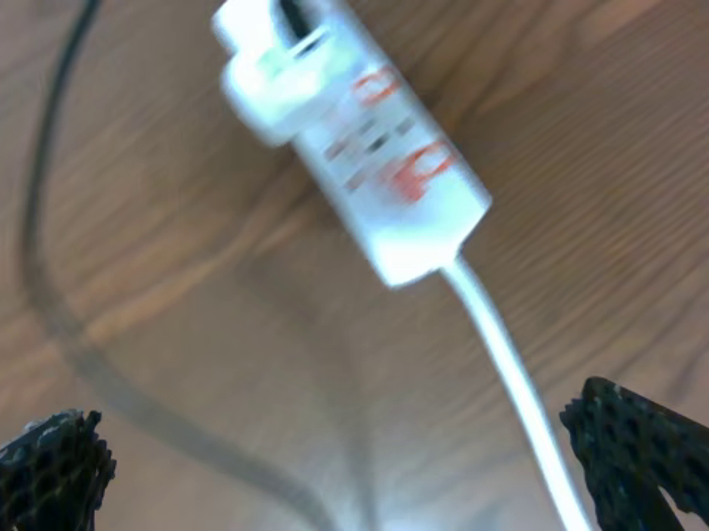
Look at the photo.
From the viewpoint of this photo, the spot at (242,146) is 298 millimetres away.
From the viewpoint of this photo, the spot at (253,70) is 244 millimetres away.
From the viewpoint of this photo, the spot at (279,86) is 241 millimetres away.
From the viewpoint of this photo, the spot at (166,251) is 293 millimetres away.
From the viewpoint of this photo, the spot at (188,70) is 313 millimetres away.
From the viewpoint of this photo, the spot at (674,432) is 74 millimetres away.
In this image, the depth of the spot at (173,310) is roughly 286 millimetres.
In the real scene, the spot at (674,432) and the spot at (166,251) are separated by 276 millimetres, point to point.
